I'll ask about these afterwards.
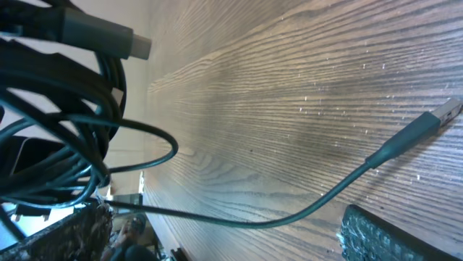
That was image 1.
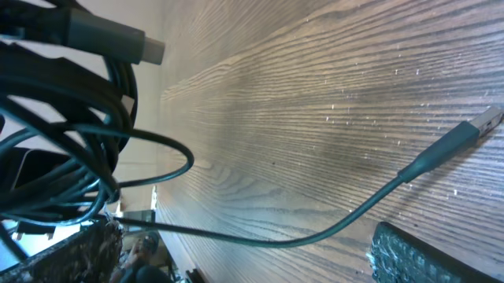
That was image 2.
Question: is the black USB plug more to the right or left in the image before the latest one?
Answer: Right.

